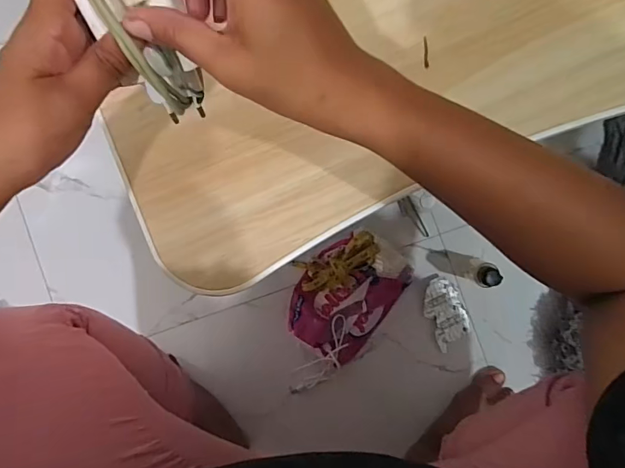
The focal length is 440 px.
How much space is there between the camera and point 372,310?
0.624 meters

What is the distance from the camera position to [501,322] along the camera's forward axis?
1.991 feet

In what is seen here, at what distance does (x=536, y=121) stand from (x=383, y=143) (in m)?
0.198

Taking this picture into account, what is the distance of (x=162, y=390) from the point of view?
0.410m

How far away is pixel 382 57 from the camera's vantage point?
384 mm

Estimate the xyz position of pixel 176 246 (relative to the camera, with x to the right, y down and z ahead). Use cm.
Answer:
(-12.5, 1.1, 40.4)

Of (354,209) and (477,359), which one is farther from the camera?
(477,359)

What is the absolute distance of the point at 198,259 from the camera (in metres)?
0.402

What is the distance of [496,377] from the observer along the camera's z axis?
1.983 feet

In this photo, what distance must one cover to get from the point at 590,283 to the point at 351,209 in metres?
0.187

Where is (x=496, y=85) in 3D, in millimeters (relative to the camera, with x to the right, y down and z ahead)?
(154, -124, 367)

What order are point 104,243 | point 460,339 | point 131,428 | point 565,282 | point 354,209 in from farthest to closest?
point 104,243
point 460,339
point 354,209
point 131,428
point 565,282

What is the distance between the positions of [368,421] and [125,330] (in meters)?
0.382

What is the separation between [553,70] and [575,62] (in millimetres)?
17

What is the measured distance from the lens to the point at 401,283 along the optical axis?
604mm

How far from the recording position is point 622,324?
10.02 inches

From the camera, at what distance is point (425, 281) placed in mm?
603

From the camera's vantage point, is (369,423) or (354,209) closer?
(354,209)

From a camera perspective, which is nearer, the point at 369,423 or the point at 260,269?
the point at 260,269

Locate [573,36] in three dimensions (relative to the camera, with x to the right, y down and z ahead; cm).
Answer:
(21.1, -16.0, 35.6)

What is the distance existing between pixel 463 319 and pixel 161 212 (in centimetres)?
42.9

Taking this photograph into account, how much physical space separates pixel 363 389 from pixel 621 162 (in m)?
0.446

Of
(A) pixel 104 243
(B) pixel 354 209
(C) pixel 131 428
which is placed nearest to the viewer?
(C) pixel 131 428
